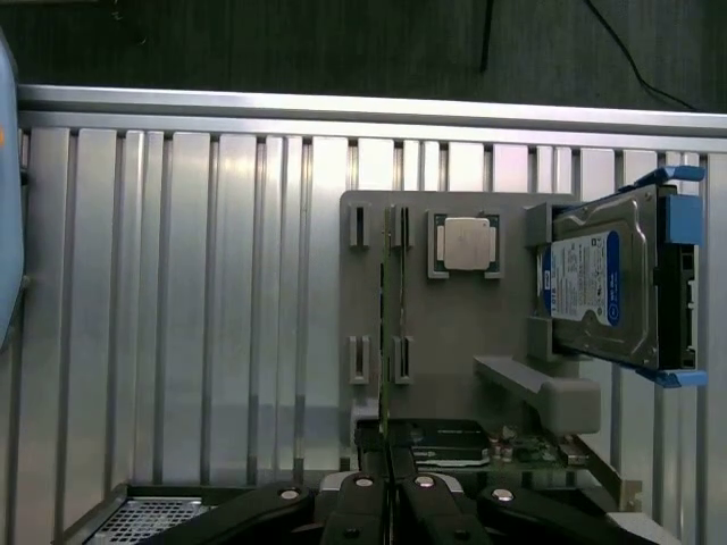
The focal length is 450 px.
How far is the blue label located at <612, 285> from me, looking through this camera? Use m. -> About 0.273m.
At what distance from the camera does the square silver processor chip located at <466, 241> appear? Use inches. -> It's roughly 14.5in from the lens.
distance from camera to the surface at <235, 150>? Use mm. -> Its depth is about 385mm.
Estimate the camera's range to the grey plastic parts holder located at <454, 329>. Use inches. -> I'd estimate 14.9in.
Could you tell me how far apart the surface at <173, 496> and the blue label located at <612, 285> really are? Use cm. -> My estimate is 37.1cm.
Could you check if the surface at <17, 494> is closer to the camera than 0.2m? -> no
